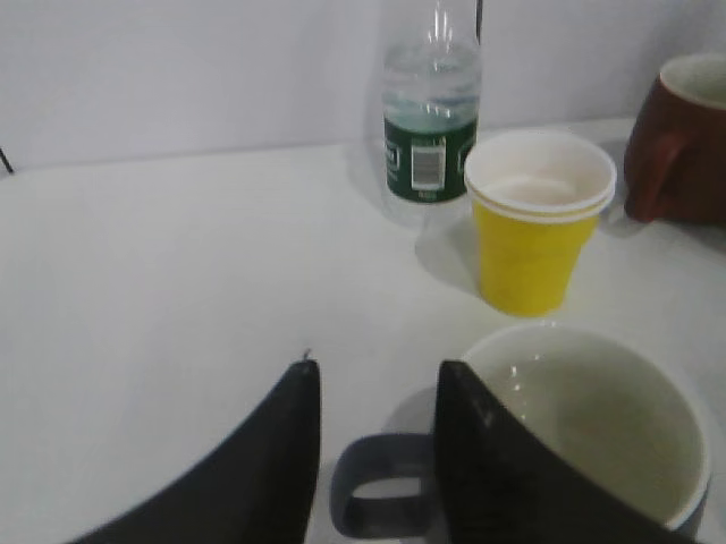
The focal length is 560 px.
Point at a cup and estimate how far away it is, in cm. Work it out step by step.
Position in the image: (540, 186)
Edge pixels: (541, 130), (541, 314)
Span in pixels = 314 - 130 = 184 px
Real span ≈ 10.0 cm
Distance = focal length · real span / span in pixels = 560 · 10.0 / 184 = 30.4 cm
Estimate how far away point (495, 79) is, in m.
0.456
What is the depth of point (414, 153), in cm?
33.6
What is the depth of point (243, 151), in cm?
47.4
